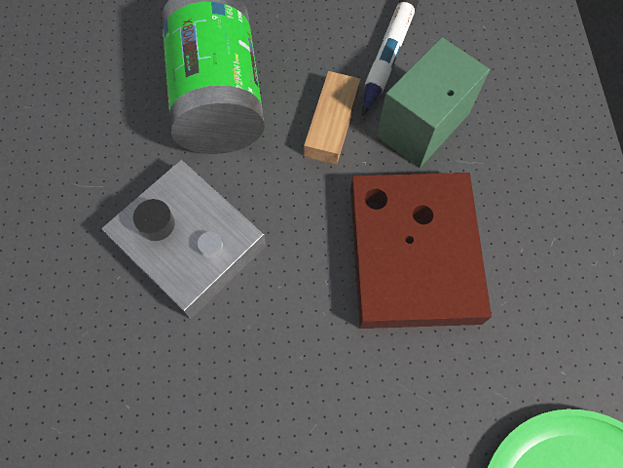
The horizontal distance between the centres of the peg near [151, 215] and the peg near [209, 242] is 1.7in.
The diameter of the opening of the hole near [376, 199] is 0.7in.
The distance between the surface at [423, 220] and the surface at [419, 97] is 3.6in.
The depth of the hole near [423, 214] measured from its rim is 0.7in.
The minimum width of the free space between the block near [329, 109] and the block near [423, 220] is 0.9in.
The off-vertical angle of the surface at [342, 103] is 90°.
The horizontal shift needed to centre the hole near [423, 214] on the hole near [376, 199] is 1.4in.
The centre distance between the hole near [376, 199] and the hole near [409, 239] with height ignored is 1.5in.
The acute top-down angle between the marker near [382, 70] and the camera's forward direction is 19°.
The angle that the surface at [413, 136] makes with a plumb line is 0°.
